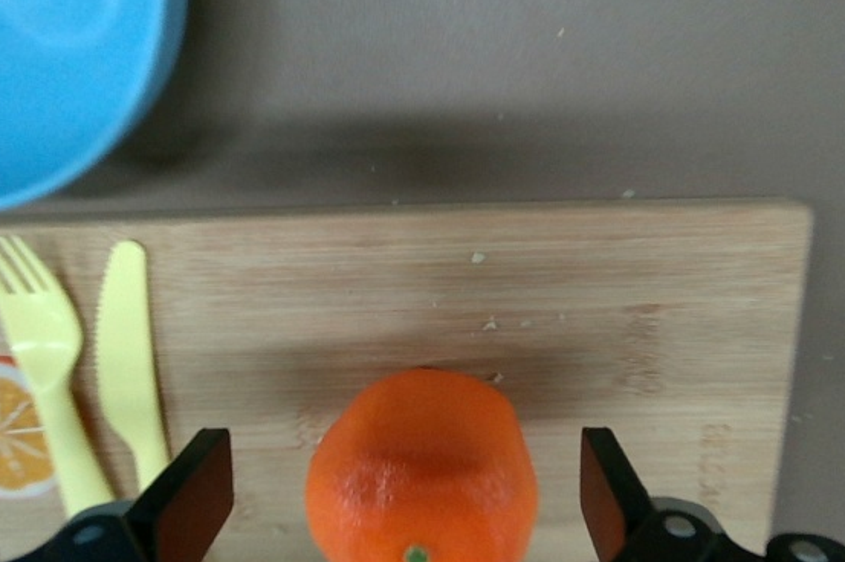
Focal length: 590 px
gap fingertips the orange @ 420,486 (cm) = 1.3
